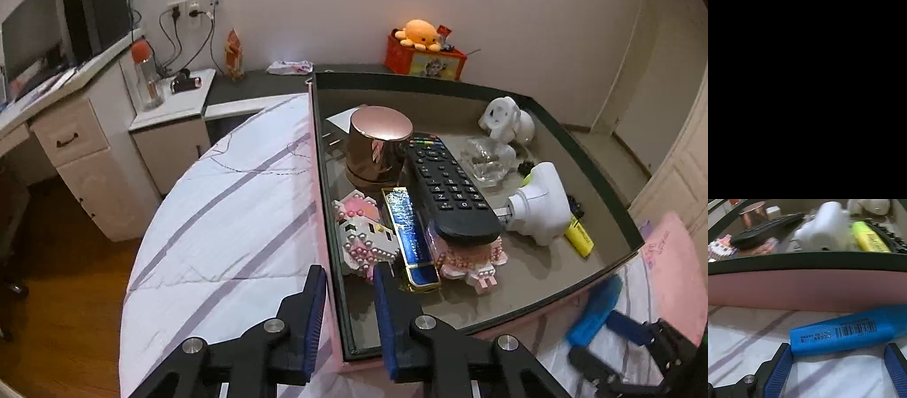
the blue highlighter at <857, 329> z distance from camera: 0.105 m
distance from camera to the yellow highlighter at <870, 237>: 0.169 m
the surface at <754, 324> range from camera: 0.147 m
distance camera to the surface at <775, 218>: 0.222 m
